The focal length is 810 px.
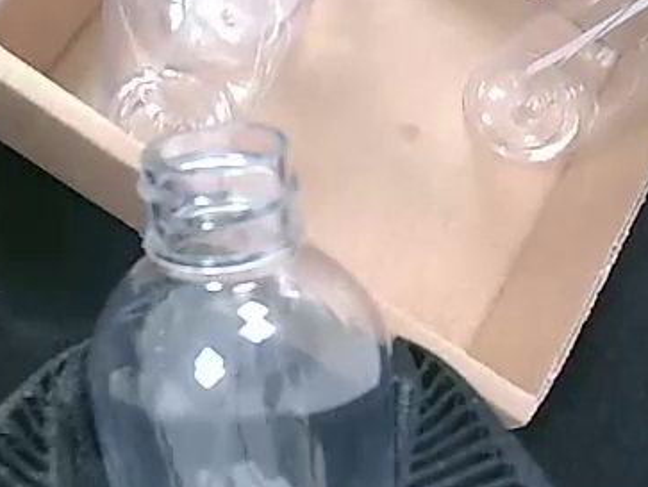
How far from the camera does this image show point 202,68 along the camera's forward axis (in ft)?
0.546

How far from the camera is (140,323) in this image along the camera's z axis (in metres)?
0.114

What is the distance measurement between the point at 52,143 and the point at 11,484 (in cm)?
11.8

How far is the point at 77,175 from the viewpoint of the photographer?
0.210 m

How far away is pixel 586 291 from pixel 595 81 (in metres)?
0.077

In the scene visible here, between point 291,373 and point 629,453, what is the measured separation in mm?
175

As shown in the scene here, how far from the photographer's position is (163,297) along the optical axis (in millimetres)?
113

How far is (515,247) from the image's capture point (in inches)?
10.14

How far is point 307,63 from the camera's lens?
253 millimetres

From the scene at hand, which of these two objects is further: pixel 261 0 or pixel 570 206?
pixel 570 206

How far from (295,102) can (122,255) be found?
7.1 centimetres

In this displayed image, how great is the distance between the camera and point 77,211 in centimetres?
22.4

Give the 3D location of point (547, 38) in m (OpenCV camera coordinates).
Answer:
(0.068, -0.063, 0.258)

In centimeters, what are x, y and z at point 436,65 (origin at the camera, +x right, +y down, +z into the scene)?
(3.6, -5.7, 26.5)

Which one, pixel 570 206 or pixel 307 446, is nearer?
pixel 307 446

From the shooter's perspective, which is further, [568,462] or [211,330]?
[568,462]

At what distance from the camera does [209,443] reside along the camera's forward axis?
110mm

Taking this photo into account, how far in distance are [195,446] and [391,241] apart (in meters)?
0.144

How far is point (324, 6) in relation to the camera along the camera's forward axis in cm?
25.9

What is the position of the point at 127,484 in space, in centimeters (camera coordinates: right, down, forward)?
(-2.9, 3.5, 11.5)

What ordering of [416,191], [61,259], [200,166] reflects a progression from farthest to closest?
[416,191] → [61,259] → [200,166]

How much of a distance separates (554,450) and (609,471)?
1.8 centimetres

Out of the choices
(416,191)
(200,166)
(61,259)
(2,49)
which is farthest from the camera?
(416,191)
